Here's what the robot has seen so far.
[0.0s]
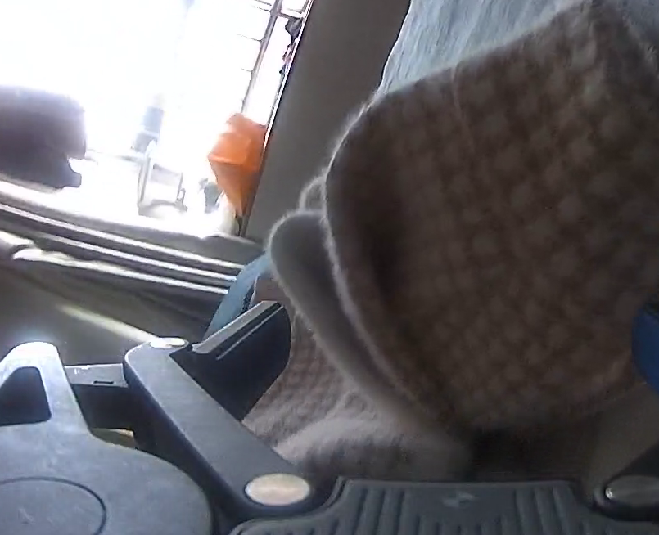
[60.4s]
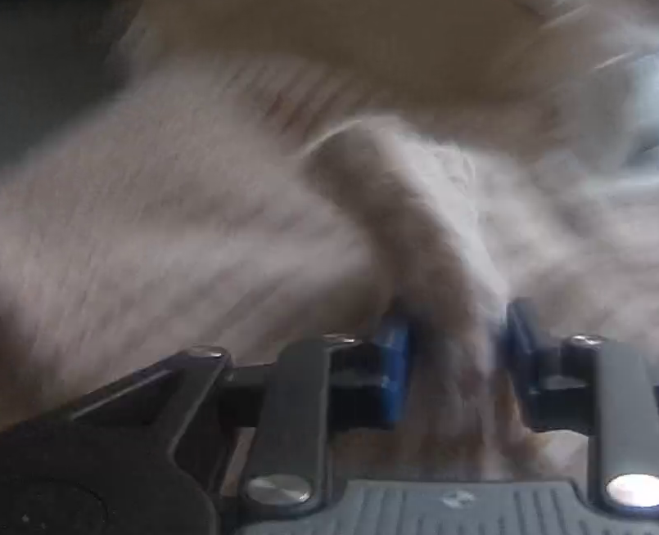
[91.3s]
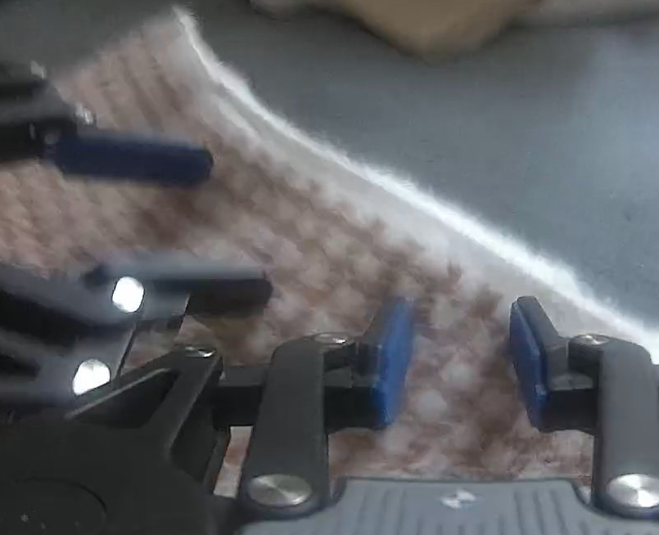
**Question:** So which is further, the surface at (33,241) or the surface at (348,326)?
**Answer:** The surface at (33,241).

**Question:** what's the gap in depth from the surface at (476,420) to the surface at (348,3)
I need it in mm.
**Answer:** 235 millimeters.

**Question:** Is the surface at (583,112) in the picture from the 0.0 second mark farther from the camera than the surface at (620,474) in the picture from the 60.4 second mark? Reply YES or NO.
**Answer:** YES.

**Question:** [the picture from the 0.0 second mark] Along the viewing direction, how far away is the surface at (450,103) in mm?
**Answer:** 148 millimeters.

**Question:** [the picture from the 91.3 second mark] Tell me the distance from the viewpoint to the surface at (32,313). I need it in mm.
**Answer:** 118 millimeters.

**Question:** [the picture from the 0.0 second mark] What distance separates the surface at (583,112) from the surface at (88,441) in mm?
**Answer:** 122 millimeters.

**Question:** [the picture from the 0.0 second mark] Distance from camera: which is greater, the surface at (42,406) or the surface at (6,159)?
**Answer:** The surface at (6,159).

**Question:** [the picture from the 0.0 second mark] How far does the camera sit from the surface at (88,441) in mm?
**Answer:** 72 millimeters.

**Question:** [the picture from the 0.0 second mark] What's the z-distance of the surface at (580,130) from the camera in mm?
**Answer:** 131 millimeters.

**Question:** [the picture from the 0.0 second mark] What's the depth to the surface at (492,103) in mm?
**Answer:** 143 millimeters.

